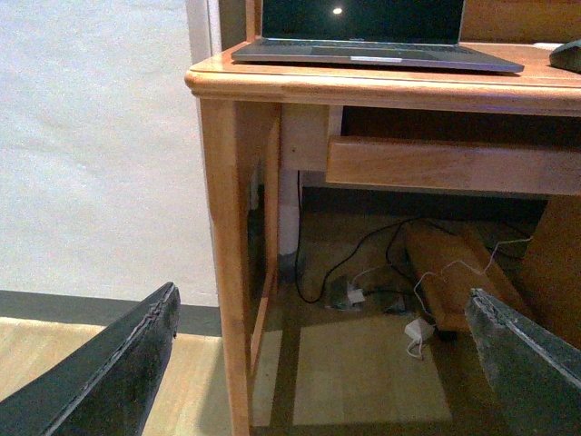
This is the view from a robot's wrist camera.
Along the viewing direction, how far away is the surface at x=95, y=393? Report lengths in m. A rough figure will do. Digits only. 0.06
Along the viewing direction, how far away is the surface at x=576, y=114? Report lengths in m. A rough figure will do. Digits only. 0.33
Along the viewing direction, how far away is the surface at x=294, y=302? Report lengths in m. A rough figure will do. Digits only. 1.06
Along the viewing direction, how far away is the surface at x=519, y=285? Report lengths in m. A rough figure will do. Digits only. 1.09
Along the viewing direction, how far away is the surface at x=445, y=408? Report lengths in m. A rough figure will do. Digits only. 0.80
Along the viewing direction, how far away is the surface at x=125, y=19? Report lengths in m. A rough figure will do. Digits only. 0.57
